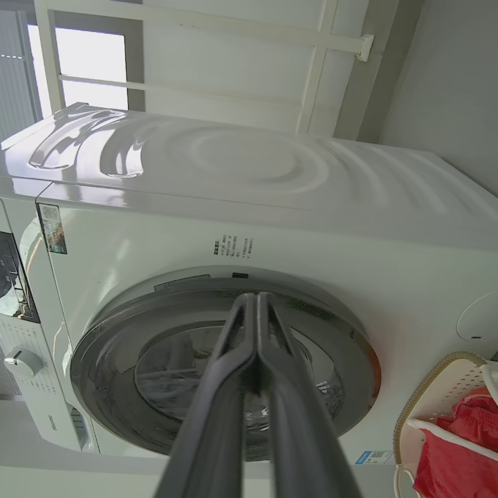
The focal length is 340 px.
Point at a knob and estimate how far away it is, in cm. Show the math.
Pixel: (23, 362)
Opposite edges: (10, 352), (36, 374)
Apparent size = sqrt((36 - 10)^2 + (374 - 352)^2) = 34 px
Physical size ≈ 5.5 cm
Depth = focal length * physical size / apparent size = 340 * 5.5 / 34 = 55.0 cm
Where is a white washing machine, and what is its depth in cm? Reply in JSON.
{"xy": [133, 215], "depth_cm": 39.8}
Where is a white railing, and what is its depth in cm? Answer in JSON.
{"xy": [318, 39], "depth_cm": 106.3}
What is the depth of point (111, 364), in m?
0.491
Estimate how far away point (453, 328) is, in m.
0.496
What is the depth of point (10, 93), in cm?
127.5
